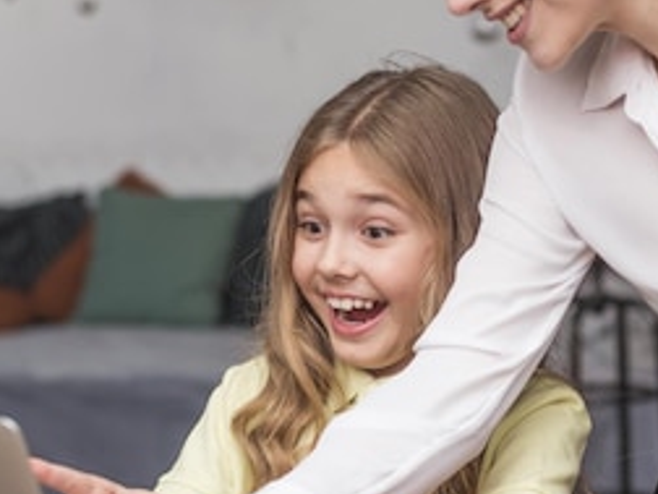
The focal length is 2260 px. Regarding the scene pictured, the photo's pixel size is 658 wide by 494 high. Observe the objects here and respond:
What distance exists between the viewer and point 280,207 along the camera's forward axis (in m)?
2.06

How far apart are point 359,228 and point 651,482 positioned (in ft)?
9.33

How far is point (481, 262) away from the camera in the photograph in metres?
1.74

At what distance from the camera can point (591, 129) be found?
5.68 ft

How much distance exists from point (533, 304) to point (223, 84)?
4.57 metres

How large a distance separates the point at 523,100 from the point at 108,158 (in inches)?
181

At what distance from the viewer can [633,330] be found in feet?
18.3

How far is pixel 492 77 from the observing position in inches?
240

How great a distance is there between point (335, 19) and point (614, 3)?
4.60 meters

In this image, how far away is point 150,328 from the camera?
553cm

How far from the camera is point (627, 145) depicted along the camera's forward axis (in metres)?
1.71

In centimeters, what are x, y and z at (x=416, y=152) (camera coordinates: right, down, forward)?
(8, -8, 200)

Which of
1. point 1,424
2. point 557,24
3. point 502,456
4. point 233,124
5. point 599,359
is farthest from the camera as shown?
point 233,124

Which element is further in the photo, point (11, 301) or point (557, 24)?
point (11, 301)

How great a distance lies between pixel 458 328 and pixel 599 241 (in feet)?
0.43

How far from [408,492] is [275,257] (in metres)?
0.47

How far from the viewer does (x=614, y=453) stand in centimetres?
475

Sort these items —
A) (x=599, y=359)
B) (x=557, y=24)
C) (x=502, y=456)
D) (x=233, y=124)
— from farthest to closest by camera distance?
(x=233, y=124), (x=599, y=359), (x=502, y=456), (x=557, y=24)

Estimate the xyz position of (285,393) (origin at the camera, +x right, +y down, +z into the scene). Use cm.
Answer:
(-4, 13, 201)

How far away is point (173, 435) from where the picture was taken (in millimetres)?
4994

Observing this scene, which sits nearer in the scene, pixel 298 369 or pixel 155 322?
pixel 298 369

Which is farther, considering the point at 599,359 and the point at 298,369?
the point at 599,359

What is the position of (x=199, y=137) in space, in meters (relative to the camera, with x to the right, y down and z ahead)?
(-0.36, -0.31, 6.28)
